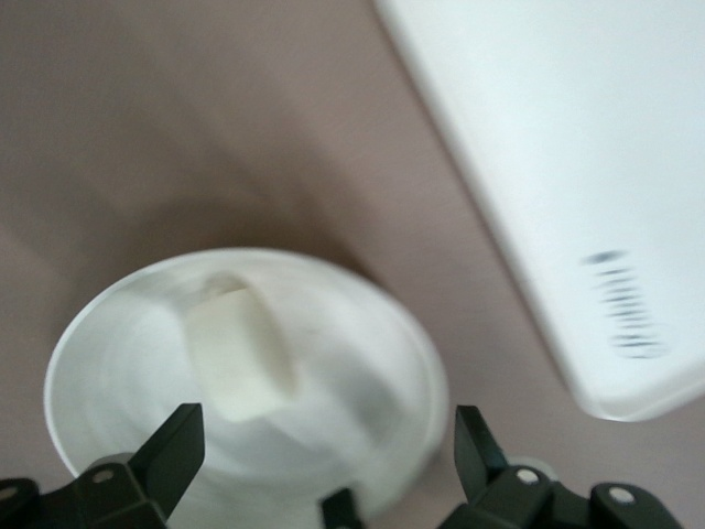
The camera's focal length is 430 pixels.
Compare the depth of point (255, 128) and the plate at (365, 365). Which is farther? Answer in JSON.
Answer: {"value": "plate at (365, 365)"}
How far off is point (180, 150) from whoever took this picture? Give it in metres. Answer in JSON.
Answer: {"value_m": 0.191}
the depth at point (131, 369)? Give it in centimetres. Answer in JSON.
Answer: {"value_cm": 22.0}
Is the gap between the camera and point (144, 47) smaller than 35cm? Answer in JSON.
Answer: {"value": true}
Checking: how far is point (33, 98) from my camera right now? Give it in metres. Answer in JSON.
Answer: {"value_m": 0.178}
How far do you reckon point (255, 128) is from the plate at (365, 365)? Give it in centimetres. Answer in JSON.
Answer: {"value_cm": 13.7}
